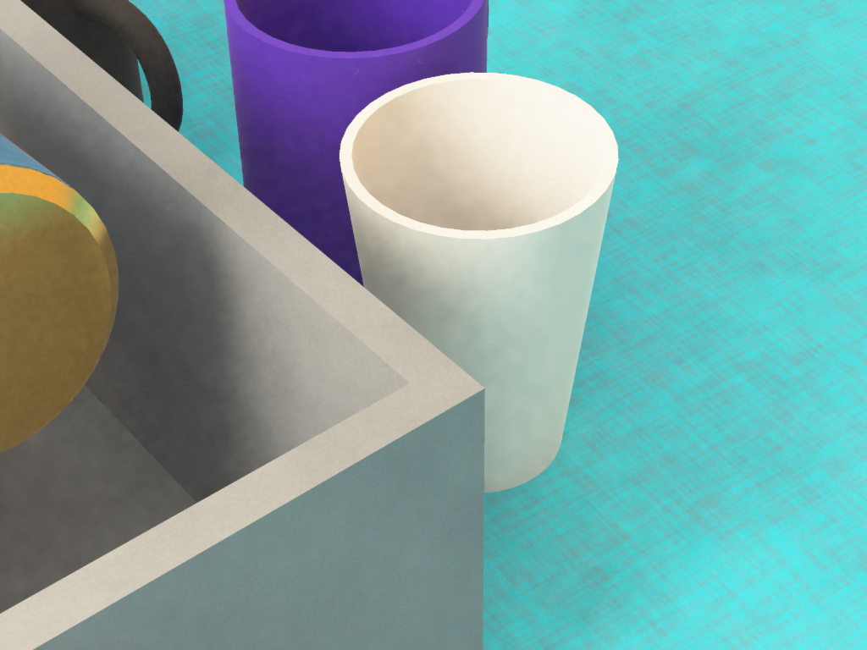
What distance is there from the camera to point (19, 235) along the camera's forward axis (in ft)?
1.121

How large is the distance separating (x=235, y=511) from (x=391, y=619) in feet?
0.195

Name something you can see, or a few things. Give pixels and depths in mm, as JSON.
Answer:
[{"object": "cup", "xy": [491, 278], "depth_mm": 418}]

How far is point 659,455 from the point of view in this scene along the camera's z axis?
0.491m

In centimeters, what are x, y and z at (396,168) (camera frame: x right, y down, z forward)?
(-1.0, -4.1, 46.2)

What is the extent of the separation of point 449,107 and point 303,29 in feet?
0.269

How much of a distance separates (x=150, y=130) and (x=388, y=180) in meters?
0.078

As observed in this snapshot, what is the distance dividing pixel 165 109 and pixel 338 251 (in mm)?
84

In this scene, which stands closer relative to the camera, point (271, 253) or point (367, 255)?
point (271, 253)

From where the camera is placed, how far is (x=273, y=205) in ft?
1.639

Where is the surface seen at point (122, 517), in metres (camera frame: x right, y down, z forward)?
(-0.083, 0.052, 0.472)

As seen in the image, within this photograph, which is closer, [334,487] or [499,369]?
[334,487]

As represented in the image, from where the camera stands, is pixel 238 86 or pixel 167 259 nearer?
pixel 167 259

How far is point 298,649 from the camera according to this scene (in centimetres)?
34.6

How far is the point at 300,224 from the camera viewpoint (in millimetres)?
497

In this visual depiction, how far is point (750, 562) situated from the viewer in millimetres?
462

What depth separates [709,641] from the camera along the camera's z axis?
1.453 ft

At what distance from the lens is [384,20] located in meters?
0.527
